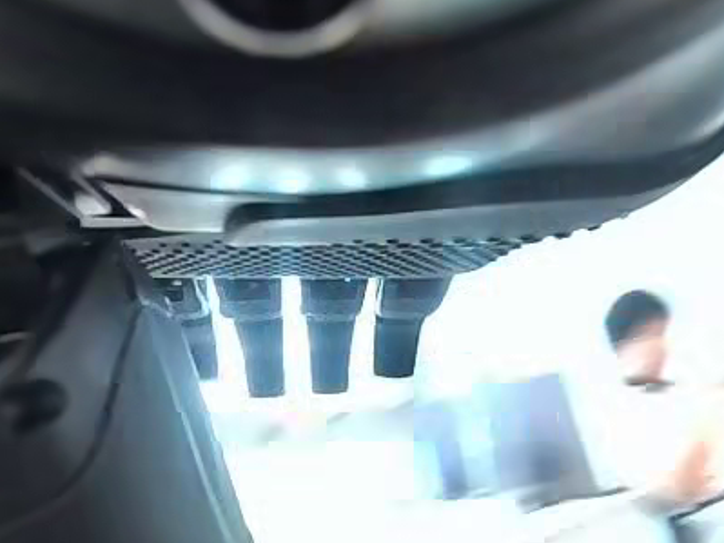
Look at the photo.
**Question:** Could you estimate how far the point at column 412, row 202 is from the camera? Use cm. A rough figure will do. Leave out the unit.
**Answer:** 6

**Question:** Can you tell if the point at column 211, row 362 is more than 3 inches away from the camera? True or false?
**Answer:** true

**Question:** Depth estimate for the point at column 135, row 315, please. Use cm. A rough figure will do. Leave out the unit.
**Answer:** 6

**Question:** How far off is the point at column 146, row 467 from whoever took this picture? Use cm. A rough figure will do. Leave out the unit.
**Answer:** 6

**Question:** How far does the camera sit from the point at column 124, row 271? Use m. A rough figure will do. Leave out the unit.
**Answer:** 0.06

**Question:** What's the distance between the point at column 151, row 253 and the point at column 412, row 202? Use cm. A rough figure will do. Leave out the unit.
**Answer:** 4

